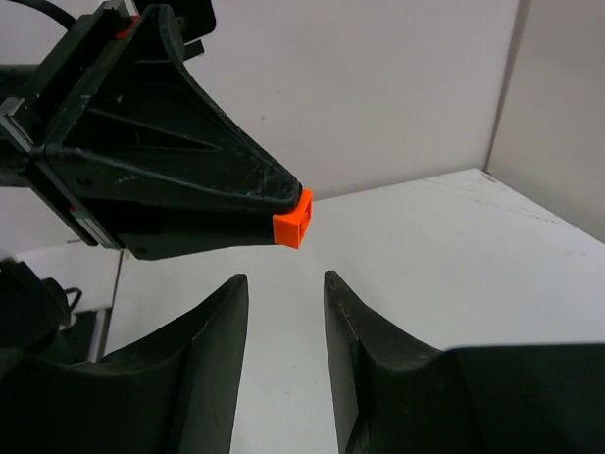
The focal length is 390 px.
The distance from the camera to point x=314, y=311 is 49.3 cm.
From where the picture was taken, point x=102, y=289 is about 55.8 cm away.
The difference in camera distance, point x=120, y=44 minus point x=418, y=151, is -59.1 cm.
